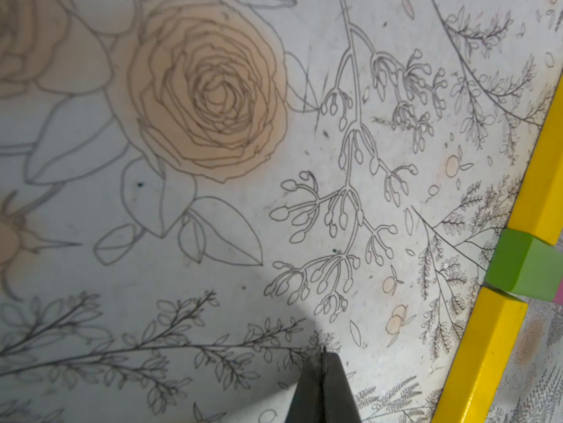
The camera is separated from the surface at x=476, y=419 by 13.2 cm.
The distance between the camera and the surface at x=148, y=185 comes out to 6.5 cm.
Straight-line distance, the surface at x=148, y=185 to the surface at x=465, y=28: 11.7 cm.
